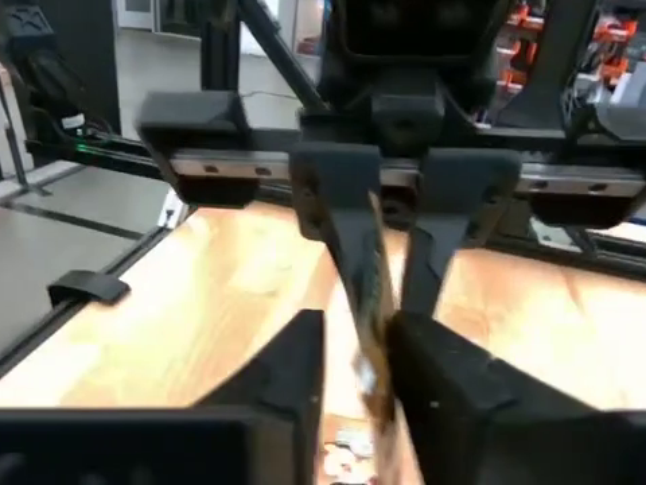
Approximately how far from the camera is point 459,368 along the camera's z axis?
0.236 ft

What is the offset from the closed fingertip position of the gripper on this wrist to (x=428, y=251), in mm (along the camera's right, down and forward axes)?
(25, -16, 31)

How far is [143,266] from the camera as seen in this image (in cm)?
39.7

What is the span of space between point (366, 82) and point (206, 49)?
372 mm

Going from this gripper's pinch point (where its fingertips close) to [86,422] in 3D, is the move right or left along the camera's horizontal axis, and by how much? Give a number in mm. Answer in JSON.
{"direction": "left", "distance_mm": 28}

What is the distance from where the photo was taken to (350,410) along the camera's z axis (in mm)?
286

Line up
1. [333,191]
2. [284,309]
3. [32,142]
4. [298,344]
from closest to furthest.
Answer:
[298,344] < [333,191] < [284,309] < [32,142]

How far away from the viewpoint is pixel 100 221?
2.050 metres

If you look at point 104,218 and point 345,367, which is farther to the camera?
point 104,218

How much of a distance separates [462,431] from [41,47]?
2.057ft

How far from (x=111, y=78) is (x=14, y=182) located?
842 millimetres

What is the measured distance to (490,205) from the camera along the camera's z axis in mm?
146

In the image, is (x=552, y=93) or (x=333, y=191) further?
(x=552, y=93)

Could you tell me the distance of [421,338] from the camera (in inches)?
3.34

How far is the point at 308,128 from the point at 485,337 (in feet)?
0.943

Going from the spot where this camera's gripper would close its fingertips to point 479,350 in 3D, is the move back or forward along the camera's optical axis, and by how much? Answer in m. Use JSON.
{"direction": "back", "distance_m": 0.031}

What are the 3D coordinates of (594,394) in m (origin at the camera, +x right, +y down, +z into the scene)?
(0.206, 0.115, 0.331)

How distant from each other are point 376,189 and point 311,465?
86 millimetres

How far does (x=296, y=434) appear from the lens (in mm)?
60

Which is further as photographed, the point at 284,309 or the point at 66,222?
the point at 66,222

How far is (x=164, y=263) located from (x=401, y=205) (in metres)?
0.302

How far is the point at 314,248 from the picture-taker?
46.4 centimetres

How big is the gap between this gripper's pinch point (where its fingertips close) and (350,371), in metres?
0.221

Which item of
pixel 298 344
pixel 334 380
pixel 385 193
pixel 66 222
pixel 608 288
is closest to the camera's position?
pixel 298 344

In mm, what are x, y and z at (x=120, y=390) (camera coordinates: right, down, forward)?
(-131, 95, 277)

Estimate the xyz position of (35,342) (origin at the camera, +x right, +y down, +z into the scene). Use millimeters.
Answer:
(-203, 71, 301)

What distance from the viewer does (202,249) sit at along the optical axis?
1.421ft
